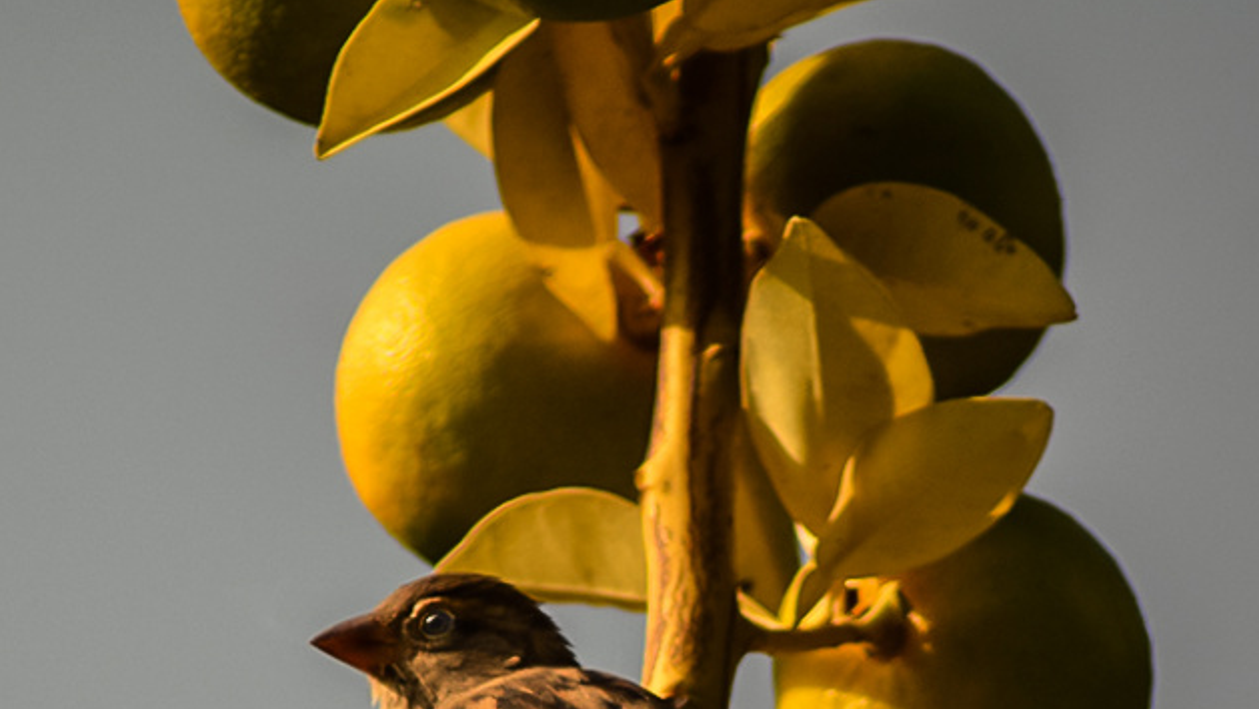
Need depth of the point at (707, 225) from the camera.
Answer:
0.370 m
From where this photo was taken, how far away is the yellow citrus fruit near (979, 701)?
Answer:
0.364 m
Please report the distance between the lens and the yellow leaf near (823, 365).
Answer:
0.359 m
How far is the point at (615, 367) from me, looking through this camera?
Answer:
0.393 m
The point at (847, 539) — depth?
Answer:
0.361 m
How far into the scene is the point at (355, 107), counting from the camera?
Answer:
0.347 m
